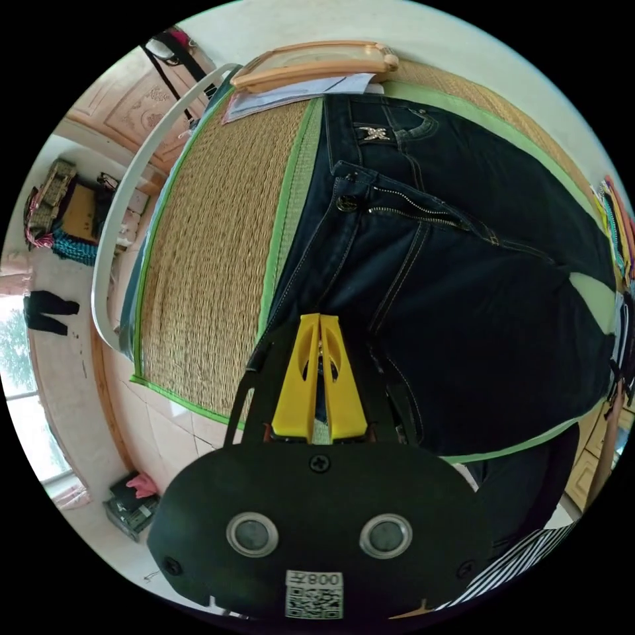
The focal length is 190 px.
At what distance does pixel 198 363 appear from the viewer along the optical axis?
227 mm

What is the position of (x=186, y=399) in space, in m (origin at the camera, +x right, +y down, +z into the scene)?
(-0.207, 0.119, 0.229)

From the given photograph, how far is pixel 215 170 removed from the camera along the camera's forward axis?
0.744 feet

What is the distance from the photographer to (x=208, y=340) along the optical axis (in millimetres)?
225

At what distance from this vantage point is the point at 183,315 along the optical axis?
0.231 meters

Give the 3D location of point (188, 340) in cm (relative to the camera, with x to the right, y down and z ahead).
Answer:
(-19.0, 2.6, 22.8)

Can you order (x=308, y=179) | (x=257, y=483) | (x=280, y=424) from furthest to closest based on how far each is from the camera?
(x=308, y=179), (x=280, y=424), (x=257, y=483)

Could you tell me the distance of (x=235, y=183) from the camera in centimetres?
22.1

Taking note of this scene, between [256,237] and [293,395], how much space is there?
0.213m

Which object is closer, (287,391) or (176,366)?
(287,391)

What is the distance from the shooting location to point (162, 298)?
0.237m

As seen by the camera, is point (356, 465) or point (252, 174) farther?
point (252, 174)

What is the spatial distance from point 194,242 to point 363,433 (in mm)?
316

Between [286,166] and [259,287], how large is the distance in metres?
0.184

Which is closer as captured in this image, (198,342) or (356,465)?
(356,465)

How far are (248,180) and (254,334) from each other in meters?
0.230

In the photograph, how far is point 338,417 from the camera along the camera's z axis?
0.217ft

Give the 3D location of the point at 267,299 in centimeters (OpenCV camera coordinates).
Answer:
(-6.2, -2.8, 21.3)

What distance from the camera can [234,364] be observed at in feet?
0.723

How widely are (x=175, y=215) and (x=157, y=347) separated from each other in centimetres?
23.3

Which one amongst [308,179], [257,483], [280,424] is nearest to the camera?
[257,483]

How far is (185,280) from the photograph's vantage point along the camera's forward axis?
0.231 meters
